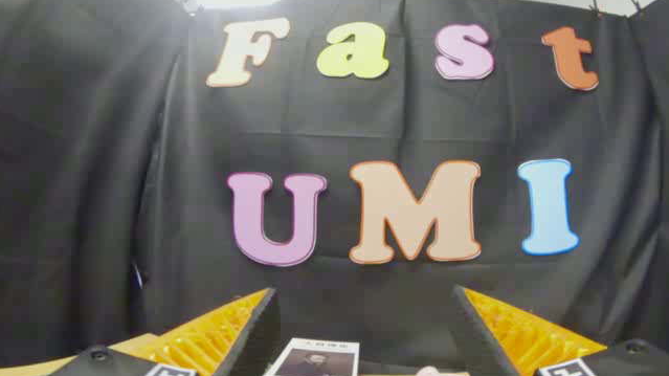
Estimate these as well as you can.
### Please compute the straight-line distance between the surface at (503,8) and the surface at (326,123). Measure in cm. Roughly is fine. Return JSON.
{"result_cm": 89}

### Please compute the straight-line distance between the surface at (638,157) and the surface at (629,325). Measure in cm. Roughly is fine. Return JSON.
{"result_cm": 62}

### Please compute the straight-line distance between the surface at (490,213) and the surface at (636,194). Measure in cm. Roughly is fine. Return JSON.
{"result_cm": 50}

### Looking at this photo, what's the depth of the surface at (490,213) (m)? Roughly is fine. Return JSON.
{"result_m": 0.91}

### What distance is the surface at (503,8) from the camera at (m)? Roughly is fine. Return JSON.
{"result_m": 1.06}

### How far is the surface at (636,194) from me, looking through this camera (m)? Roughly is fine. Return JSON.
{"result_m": 0.76}

